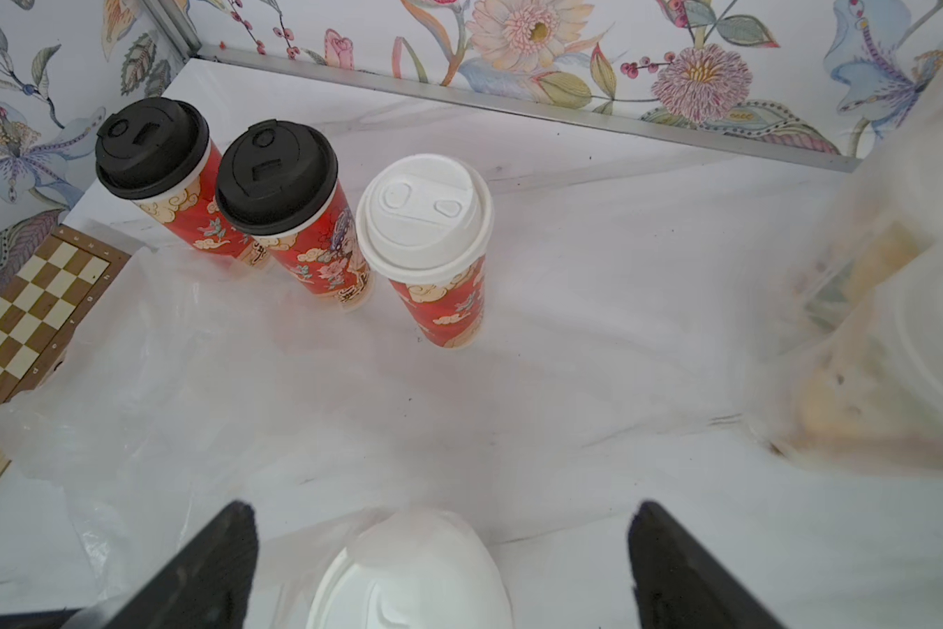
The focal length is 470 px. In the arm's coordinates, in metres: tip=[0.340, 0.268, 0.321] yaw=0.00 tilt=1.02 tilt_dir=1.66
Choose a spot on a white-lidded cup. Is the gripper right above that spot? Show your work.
White-lidded cup: pixel (424, 209)
Going straight down, the gripper lands at: (485, 555)
Error right in the image ≈ -0.029 m
Error up in the image ≈ 0.171 m
Image right, in the arm's axes = (cos(yaw), sin(yaw)) = (cos(0.00), sin(0.00)) = (1.000, 0.000)
Image up, in the arm's axes = (-sin(yaw), cos(yaw)) = (0.000, 1.000)
Move = error right * image right + error up * image up = -0.029 * (1.000, 0.000) + 0.171 * (0.000, 1.000) = (-0.029, 0.171) m
Goal = tip + move = (0.340, 0.268) + (-0.029, 0.171) = (0.311, 0.439) m
Distance to move = sqrt((-0.029)^2 + 0.171^2) = 0.173 m
Lined up (within 0.02 m)? 0.173 >= 0.02, so no
